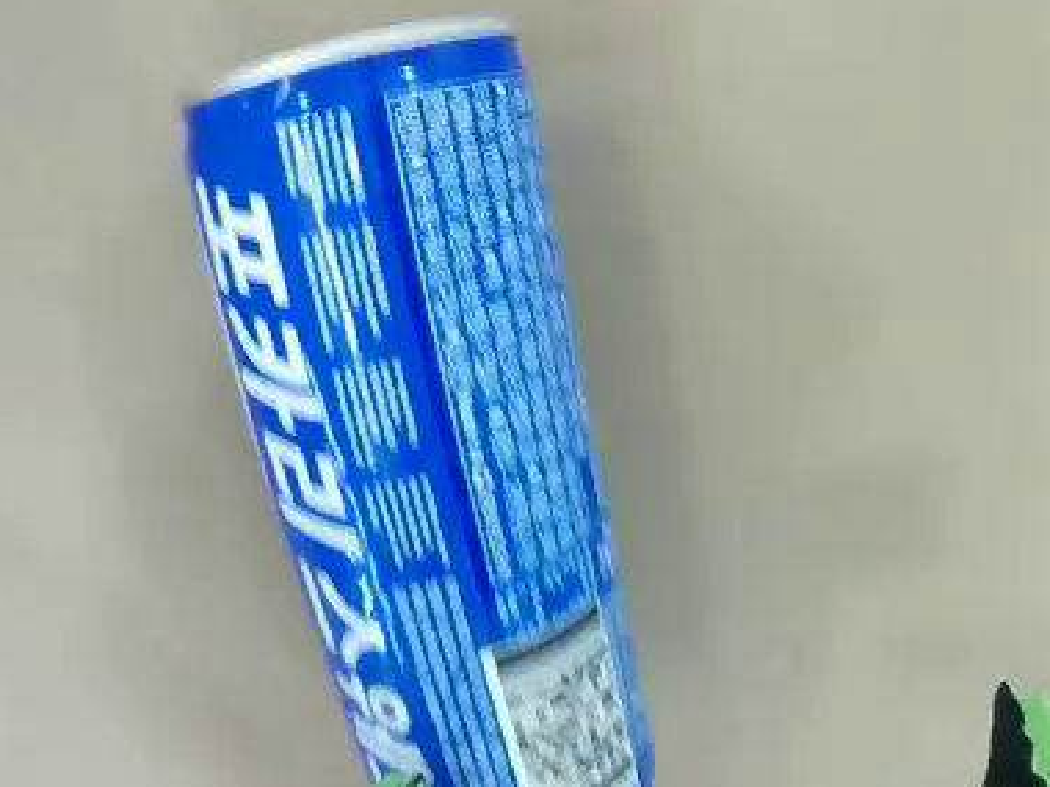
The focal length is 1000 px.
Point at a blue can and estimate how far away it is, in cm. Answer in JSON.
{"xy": [421, 429], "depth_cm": 13.2}
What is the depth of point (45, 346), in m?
0.16
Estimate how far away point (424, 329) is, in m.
0.13
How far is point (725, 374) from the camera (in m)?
0.20
